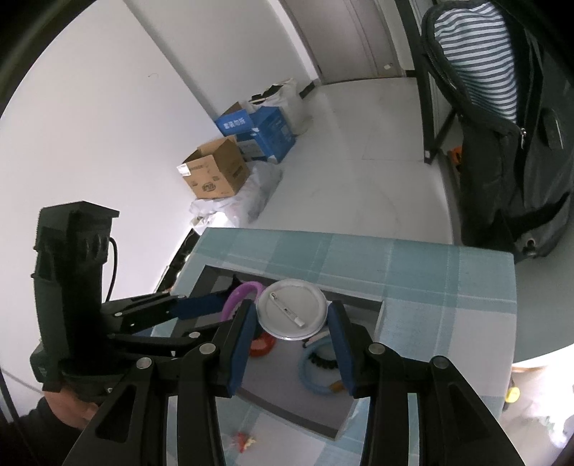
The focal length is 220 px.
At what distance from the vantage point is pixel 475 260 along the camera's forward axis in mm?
165

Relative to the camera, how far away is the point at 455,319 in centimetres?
14.9

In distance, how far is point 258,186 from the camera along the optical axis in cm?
99.2

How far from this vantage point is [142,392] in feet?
0.158

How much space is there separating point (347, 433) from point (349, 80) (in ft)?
8.189

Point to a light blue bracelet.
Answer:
(305, 377)

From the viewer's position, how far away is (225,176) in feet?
2.851

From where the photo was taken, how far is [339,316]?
10.4 cm

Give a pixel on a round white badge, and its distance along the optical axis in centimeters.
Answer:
[305, 297], 12.9 centimeters

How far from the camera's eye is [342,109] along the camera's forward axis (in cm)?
134.6

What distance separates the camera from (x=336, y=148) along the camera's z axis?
1.085 metres

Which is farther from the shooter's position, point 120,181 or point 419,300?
point 120,181

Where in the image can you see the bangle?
(240, 292)

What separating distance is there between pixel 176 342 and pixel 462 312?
0.723 feet

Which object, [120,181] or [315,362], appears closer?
[315,362]

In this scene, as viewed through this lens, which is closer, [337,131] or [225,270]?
[225,270]

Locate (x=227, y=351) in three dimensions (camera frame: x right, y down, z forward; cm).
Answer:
(-2.5, 4.0, 7.7)

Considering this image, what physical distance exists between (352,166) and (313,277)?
0.866 meters

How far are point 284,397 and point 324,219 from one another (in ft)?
2.418

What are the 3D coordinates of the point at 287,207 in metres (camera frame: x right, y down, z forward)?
(-0.026, -0.182, 0.969)
